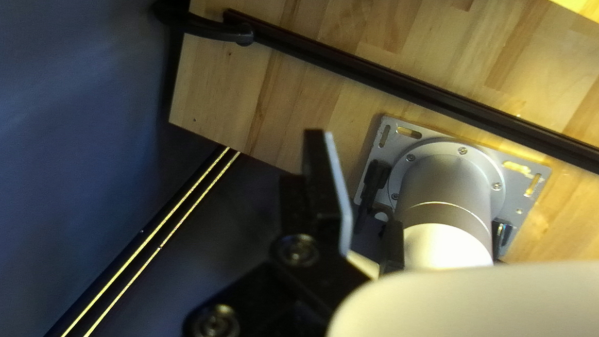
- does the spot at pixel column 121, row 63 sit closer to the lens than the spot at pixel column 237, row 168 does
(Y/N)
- Y
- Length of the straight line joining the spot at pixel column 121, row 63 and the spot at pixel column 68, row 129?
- 3.9 inches
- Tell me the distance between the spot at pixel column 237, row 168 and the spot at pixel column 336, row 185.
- 36.8 inches
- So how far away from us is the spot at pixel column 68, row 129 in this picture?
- 20.6 inches
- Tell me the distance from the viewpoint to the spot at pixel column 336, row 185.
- 4.6 inches
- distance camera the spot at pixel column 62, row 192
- 22.1 inches
